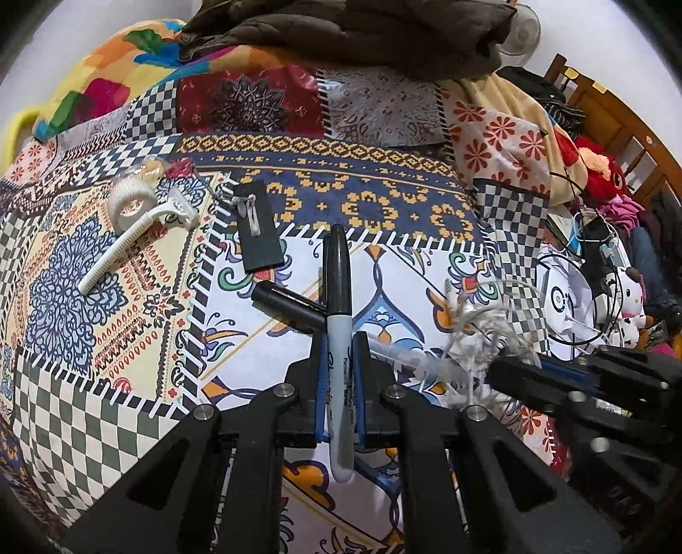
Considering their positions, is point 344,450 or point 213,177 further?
point 213,177

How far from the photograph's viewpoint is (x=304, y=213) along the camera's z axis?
174 mm

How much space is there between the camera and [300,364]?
9.4 cm

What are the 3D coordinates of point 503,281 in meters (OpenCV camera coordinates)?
(0.175, 0.008, 0.245)

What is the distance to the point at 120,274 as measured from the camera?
12.7 cm

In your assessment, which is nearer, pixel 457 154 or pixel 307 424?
pixel 307 424

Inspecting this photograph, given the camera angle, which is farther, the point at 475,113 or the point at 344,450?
the point at 475,113

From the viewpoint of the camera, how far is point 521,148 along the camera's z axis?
9.30 inches

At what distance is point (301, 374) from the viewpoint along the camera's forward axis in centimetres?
8.8

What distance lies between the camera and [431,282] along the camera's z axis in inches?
6.49

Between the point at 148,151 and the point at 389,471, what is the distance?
31.9 centimetres

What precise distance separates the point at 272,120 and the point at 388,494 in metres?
0.369

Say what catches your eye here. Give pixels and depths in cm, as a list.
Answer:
- black-capped marker (339, 298): 12.4 cm
- bed (384, 200): 19.5 cm
- razor (128, 243): 12.6 cm

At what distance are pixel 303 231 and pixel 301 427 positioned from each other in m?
0.124

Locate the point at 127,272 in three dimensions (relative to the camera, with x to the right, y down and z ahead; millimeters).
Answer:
(-139, -2, 129)

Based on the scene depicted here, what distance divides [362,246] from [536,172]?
0.850ft

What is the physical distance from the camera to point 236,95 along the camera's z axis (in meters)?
0.247

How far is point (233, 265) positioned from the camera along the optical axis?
5.75 inches
